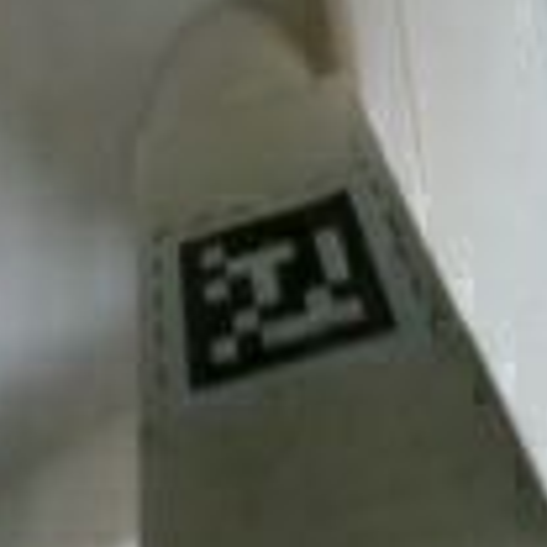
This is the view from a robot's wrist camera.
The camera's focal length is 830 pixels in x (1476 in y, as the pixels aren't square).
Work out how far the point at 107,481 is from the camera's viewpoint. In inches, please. Roughly 6.0 inches
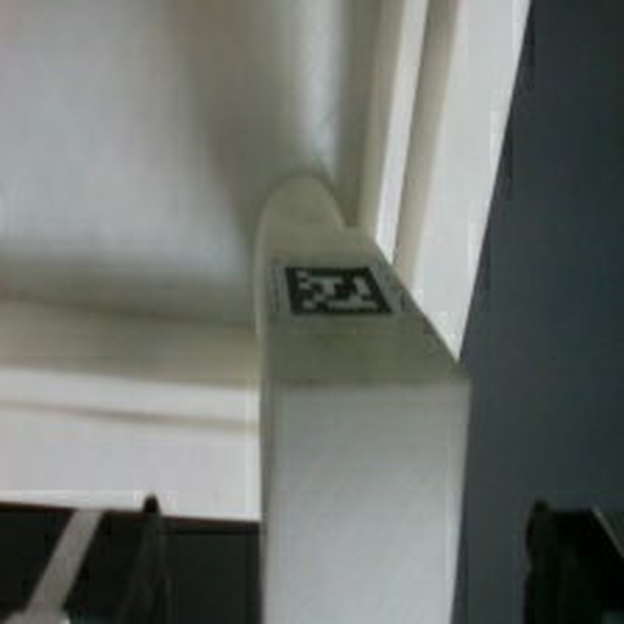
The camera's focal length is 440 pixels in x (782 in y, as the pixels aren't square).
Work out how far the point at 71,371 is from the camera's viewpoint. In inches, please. Roughly 5.2 inches
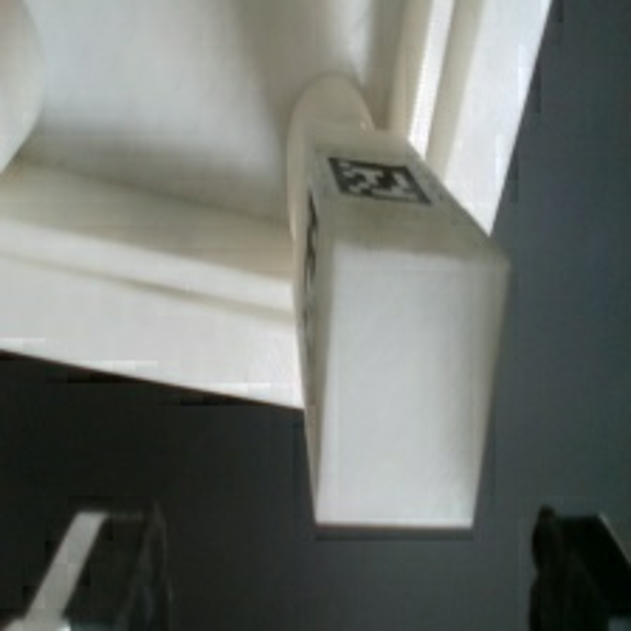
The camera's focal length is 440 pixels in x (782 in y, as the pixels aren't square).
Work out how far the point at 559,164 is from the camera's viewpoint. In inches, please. Roughly 7.0 inches
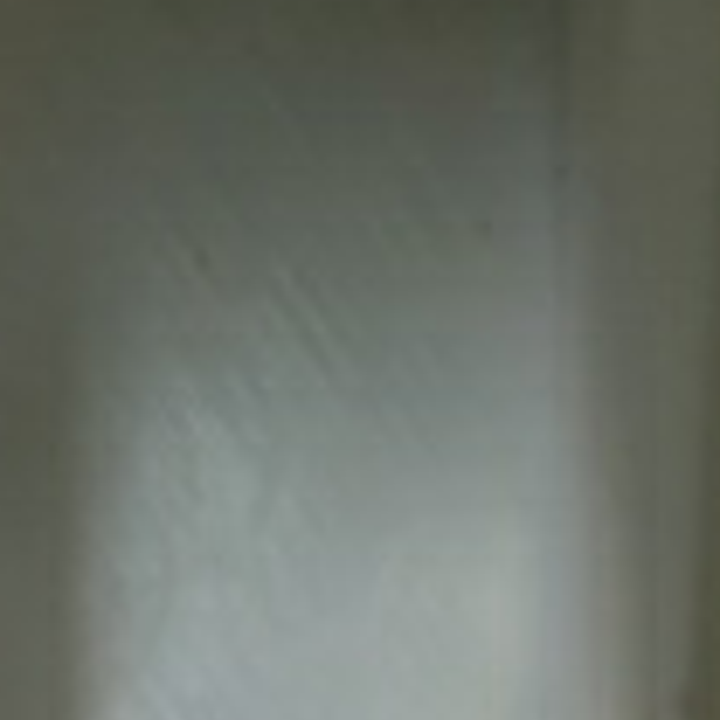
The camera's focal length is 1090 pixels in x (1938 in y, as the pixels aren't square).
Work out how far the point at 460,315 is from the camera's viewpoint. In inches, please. Roughly 3.1 inches
